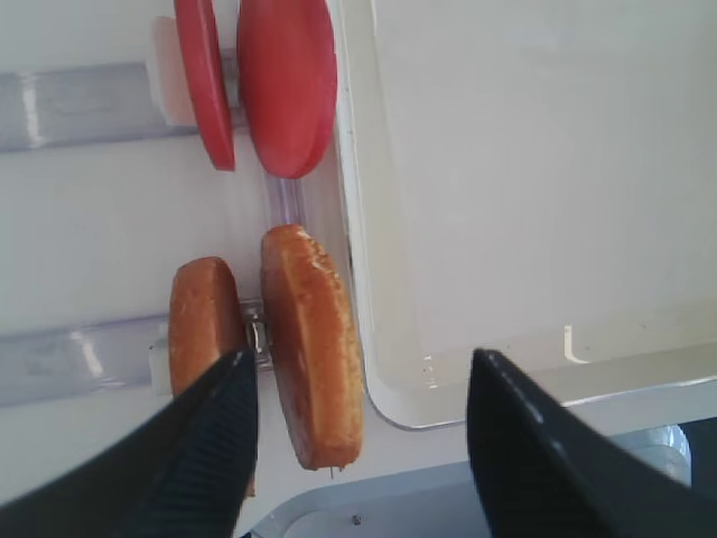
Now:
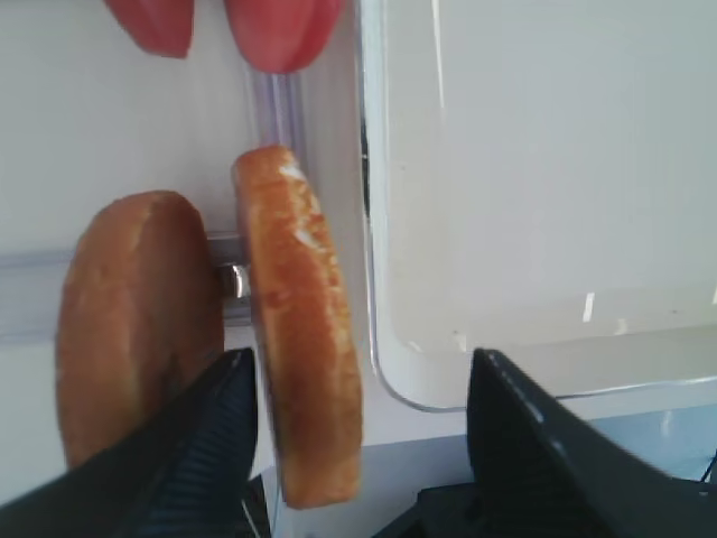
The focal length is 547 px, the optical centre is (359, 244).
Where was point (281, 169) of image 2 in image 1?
[298, 233]
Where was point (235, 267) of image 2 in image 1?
[254, 324]
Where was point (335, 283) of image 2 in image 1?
[339, 288]
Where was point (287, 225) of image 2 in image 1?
[306, 259]
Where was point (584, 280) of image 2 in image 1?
[517, 325]
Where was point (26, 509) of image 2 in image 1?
on the gripper
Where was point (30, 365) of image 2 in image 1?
[94, 414]
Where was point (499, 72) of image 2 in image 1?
[435, 178]
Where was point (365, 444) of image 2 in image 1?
[361, 478]
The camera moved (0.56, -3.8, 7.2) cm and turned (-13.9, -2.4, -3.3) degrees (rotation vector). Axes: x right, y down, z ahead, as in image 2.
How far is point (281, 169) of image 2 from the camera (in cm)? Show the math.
Match in image 1: (298, 233)
Lens distortion: small
Without the rotation = (298, 233) rotated by (13.9, 2.4, 3.3) degrees = (324, 94)
Disparity in y = 94 - 169 = -75 px
Pixels from centre = 94 - 244 = -150 px
Depth = (focal length × move down - pixels from centre × move ahead) / disparity = (547 × (-3.8) - (-150) × 7.2) / (-75) = (-2078.6 - (-1080)) / (-75) = -998.6 / (-75) = 13.3 cm
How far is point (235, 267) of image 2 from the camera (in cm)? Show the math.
Match in image 1: (254, 324)
Lens distortion: small
Without the rotation = (254, 324) rotated by (13.9, 2.4, 3.3) degrees = (278, 185)
Disparity in y = 185 - 267 = -82 px
Pixels from centre = 185 - 244 = -59 px
Depth = (focal length × move down - pixels from centre × move ahead) / disparity = (547 × (-3.8) - (-59) × 7.2) / (-82) = (-2078.6 - (-424.8)) / (-82) = -1653.8 / (-82) = 20.2 cm
